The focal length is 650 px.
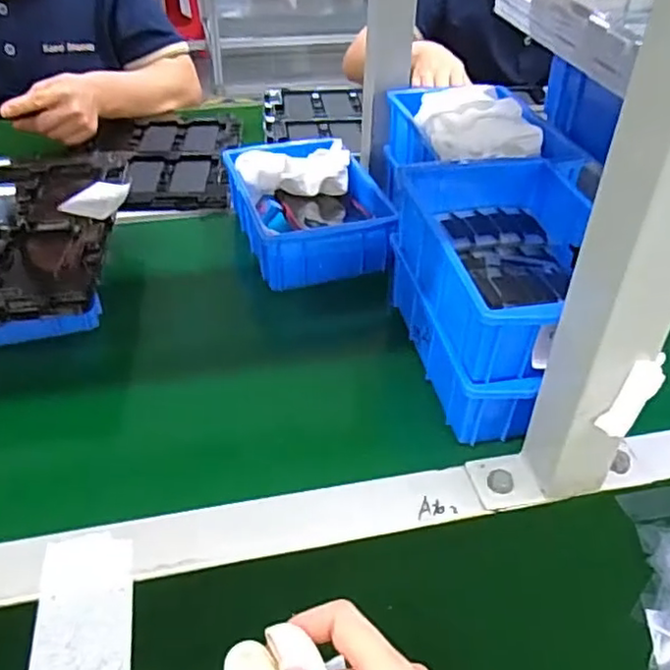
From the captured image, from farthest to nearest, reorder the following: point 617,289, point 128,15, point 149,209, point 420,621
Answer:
point 128,15 > point 149,209 > point 420,621 > point 617,289

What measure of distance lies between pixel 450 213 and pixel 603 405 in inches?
9.23

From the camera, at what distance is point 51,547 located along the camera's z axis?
397mm

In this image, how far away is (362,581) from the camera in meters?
0.375

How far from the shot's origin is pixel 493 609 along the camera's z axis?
0.365m

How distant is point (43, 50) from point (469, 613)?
100.4 centimetres

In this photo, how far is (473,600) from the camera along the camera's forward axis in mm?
371

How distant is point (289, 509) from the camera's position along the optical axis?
1.364 ft

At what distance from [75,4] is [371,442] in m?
0.814

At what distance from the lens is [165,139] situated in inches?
35.32

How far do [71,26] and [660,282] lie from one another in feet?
3.217

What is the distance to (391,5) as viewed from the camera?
0.655 m

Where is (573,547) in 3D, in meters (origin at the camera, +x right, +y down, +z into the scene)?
(0.147, 0.131, 0.397)

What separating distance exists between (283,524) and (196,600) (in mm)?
68

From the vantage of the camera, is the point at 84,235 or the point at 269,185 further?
the point at 269,185

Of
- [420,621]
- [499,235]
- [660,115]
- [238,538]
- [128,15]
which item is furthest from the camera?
[128,15]

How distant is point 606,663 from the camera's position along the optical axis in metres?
0.342

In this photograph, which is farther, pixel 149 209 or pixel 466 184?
pixel 149 209

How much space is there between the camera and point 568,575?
0.382 m

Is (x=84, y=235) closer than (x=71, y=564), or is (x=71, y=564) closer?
(x=71, y=564)

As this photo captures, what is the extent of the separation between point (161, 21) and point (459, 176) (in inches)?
27.93

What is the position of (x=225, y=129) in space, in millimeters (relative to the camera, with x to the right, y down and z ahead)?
(-155, -291, 912)

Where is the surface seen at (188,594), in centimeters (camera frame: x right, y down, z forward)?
(-8.4, 14.9, 37.0)
